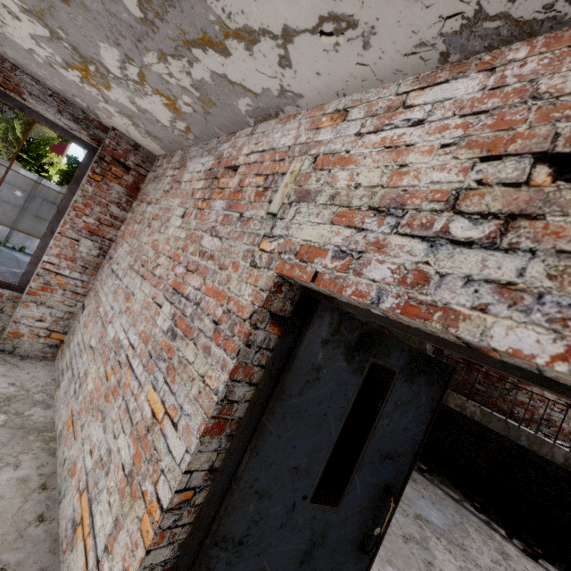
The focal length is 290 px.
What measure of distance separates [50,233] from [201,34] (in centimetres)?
359

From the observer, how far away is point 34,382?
3328 mm

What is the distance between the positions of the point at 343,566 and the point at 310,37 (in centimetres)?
292

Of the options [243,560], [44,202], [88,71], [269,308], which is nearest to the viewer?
[269,308]

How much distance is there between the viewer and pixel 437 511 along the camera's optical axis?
4.76 metres

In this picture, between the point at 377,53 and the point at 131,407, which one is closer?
the point at 377,53

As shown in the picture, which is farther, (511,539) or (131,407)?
(511,539)

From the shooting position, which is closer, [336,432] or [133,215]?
[336,432]

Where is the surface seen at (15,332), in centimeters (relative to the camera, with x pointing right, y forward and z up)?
(-342, 362, -59)

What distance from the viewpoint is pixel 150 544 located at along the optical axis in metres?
1.31

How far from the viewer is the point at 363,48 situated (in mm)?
1217

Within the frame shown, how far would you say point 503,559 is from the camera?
423 cm

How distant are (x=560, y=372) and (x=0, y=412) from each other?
402 cm

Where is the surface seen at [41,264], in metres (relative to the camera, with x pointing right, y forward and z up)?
(-3.08, 3.61, 0.27)

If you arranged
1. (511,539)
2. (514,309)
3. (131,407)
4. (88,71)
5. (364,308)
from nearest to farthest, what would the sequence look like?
(514,309)
(364,308)
(131,407)
(88,71)
(511,539)

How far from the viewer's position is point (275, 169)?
1736 millimetres

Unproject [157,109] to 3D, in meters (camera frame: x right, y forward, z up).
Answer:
(-1.19, 2.66, 1.64)

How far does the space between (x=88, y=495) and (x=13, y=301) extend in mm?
3103

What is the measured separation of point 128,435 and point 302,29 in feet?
7.84

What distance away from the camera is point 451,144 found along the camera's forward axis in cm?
99

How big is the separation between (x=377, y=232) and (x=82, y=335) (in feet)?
12.1

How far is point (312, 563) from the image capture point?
1.70m

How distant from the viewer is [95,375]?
2596 mm
